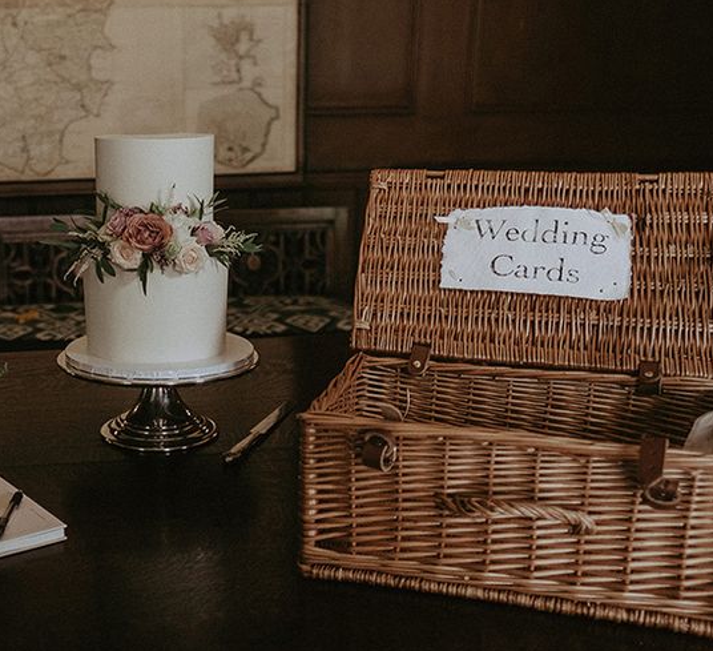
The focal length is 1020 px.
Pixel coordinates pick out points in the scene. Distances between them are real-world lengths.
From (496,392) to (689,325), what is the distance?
32 cm

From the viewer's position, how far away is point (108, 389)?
84.4 inches

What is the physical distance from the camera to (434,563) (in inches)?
49.3

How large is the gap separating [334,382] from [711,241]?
60cm

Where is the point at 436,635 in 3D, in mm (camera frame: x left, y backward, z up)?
(-93, -1180, -359)

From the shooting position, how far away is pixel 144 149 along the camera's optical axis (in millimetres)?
1647

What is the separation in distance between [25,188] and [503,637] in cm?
354

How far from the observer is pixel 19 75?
4133 mm

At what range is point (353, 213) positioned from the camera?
4.68 meters

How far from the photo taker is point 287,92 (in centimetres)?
441

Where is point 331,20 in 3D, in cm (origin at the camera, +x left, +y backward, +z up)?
(11, -447, 132)

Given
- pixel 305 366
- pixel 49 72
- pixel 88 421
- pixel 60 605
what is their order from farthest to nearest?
pixel 49 72 → pixel 305 366 → pixel 88 421 → pixel 60 605

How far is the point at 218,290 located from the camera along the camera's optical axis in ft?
5.76

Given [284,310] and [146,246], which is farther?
[284,310]

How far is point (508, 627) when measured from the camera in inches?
47.2

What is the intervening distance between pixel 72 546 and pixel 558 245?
84 centimetres

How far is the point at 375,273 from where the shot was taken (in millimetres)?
1639

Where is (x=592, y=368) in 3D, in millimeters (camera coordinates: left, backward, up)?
(-362, -1578, -66)

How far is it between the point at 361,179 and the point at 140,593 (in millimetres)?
3516

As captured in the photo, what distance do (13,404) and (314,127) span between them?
279 centimetres

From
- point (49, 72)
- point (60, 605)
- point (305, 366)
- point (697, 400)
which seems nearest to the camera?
point (60, 605)

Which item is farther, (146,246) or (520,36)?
(520,36)

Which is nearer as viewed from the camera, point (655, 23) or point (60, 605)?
point (60, 605)
